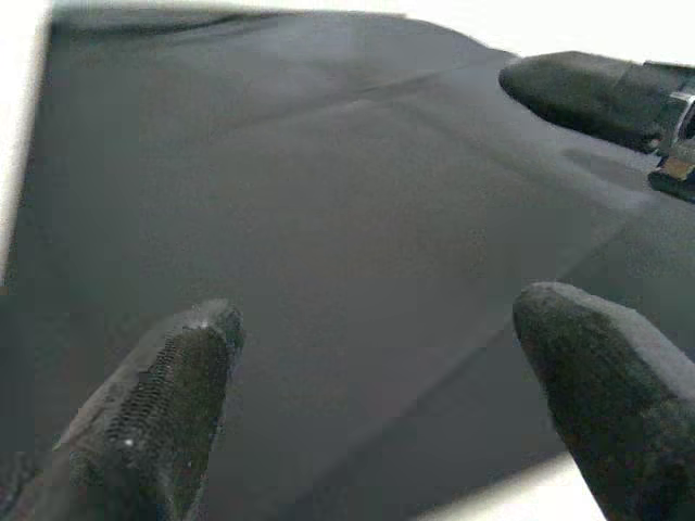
Measured from the camera, the surface at (x=138, y=402) is 0.06 meters away.
The difference in camera distance, the surface at (x=212, y=322) minus the surface at (x=138, y=388), is 0.02 meters.
Looking through the camera, the surface at (x=605, y=326) is about 0.08 meters away.
Measured from the camera, the surface at (x=583, y=450) is 0.08 meters away.
The depth of the surface at (x=577, y=371) is 0.08 meters.
